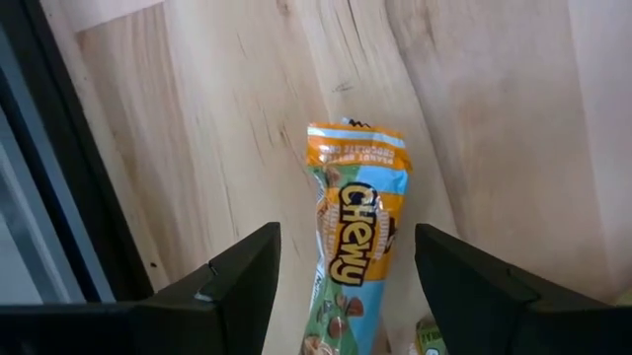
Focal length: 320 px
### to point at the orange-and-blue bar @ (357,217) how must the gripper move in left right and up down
right 0.3cm and up 0.8cm

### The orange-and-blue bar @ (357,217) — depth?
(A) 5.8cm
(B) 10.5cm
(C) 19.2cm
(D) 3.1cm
(B) 10.5cm

